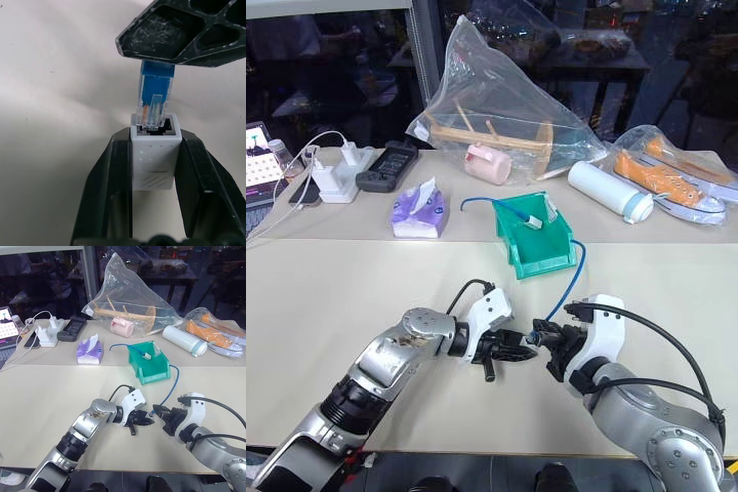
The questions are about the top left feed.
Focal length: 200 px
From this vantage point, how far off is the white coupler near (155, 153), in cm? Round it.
The depth is 8 centimetres.
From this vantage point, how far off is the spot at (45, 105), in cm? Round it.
The depth is 11 centimetres.
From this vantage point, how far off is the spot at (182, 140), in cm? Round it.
The depth is 8 centimetres.
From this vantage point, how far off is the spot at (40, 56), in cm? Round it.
The depth is 13 centimetres.
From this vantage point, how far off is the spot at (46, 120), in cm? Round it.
The depth is 11 centimetres.
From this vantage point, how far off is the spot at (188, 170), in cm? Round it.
The depth is 7 centimetres.
